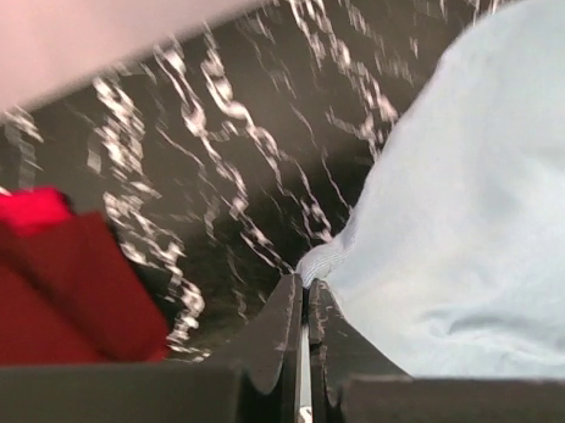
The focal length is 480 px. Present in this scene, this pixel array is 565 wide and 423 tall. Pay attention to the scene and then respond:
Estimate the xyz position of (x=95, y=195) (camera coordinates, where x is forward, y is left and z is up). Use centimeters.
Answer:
(50.0, 19.1, 1.6)

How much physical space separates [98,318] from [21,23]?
260 millimetres

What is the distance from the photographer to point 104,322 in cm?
41.8

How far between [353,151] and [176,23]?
0.768ft

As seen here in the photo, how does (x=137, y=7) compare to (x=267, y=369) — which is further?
(x=137, y=7)

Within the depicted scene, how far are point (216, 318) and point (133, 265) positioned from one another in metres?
0.100

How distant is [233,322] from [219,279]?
0.045 m

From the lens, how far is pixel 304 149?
516mm

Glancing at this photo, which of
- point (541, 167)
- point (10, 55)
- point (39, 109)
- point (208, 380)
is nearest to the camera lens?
point (208, 380)

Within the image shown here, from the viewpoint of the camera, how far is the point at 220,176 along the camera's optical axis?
50.8 centimetres

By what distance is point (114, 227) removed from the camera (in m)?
0.494

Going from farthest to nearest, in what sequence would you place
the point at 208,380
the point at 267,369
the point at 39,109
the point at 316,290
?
the point at 39,109 → the point at 316,290 → the point at 267,369 → the point at 208,380

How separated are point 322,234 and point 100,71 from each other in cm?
29.7

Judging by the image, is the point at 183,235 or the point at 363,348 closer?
the point at 363,348

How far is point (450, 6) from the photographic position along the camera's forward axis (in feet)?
1.828

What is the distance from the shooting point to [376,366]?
8.0 cm

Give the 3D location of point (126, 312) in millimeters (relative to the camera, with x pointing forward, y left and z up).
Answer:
(427, 138, -90)

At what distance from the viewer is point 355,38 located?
1.789ft

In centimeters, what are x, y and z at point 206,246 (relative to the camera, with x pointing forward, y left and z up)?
(49.2, 7.7, -3.6)

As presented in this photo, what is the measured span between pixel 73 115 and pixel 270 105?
0.680 feet

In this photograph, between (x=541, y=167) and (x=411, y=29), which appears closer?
(x=541, y=167)

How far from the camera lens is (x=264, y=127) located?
1.707 feet

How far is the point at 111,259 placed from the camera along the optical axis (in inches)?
18.05
